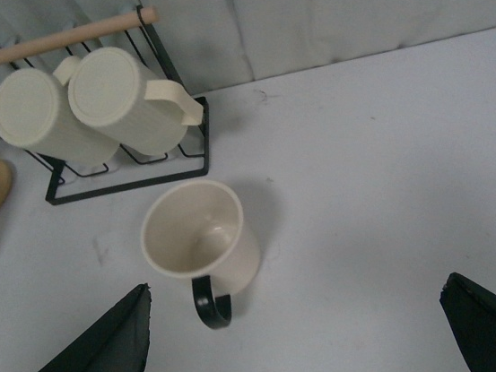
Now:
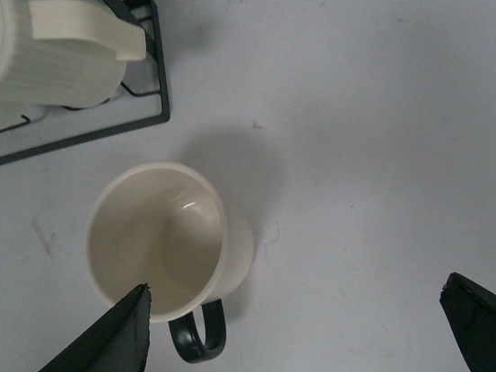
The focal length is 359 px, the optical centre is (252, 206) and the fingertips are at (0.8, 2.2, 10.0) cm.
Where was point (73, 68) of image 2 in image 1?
[158, 122]
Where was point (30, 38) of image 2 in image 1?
[142, 99]
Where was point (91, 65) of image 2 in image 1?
[167, 123]
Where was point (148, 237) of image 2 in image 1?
[182, 247]
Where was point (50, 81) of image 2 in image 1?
[144, 126]
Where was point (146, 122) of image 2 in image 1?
[190, 174]
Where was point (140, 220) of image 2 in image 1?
[180, 230]
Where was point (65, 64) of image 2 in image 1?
[154, 118]
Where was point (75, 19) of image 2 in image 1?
[169, 89]
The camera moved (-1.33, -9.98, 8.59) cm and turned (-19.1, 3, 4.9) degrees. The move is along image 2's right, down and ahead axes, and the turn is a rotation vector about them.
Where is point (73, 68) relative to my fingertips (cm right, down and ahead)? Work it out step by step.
In image 1: (158, 122)
Lens distortion: small
With the camera's turn undone = (158, 122) rotated by (19.1, -3, -4.9) degrees = (108, -12)
Shift in y = -12 - 68 = -80 px
Pixels from centre = -12 - 206 = -218 px
Depth = (focal length * move down - pixels from centre * move ahead) / shift = (359 * (-9.98) - (-218) * 8.59) / (-80) = (-3582.82 - (-1872.62)) / (-80) = -1710.2 / (-80) = 21.4 cm
Right of the camera = (x - centre x) * depth / focal length = (73 - 252) * 21.4 / 359 = -10.7 cm
Down from the camera = (y - centre y) * depth / focal length = (68 - 206) * 21.4 / 359 = -8.2 cm
From the fingertips = (right, down, depth) - fingertips = (-10.7, -8.2, 21.4) - (0.8, 2.2, 10.0) = (-11.5, -10.4, 11.4) cm
Would the fingertips close on that exact spot? no
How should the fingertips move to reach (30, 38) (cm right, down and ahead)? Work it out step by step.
In image 1: (142, 99)
Lens distortion: small
With the camera's turn undone = (142, 99) rotated by (19.1, -3, -4.9) degrees = (83, -42)
Shift in y = -42 - 38 = -80 px
Pixels from centre = -42 - 206 = -248 px
Depth = (focal length * move down - pixels from centre * move ahead) / shift = (359 * (-9.98) - (-248) * 8.59) / (-80) = (-3582.82 - (-2130.32)) / (-80) = -1452.5 / (-80) = 18.2 cm
Right of the camera ≈ -11.5 cm
Down from the camera ≈ -8.6 cm
From the fingertips = (right, down, depth) - fingertips = (-11.5, -8.6, 18.2) - (0.8, 2.2, 10.0) = (-12.3, -10.8, 8.2) cm
Would the fingertips close on that exact spot? no
